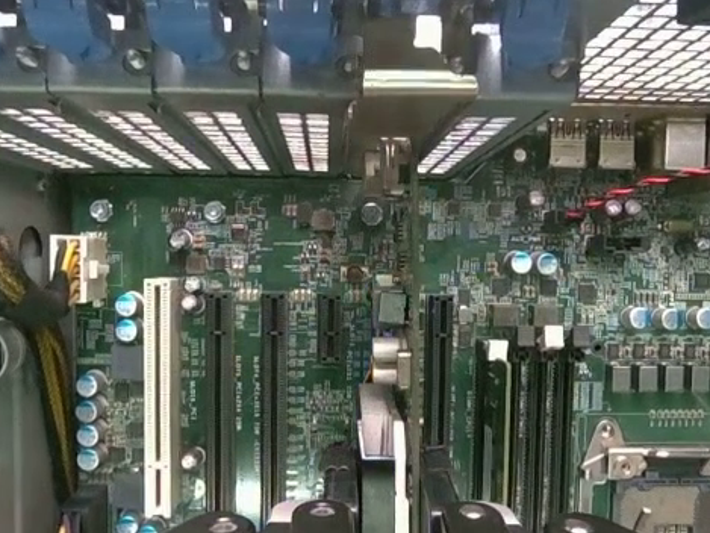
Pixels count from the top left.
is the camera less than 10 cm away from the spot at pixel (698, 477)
no
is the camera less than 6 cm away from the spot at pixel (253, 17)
no
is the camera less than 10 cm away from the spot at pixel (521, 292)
no
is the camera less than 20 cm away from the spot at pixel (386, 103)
yes
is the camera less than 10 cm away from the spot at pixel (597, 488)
no
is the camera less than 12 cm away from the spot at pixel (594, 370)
no
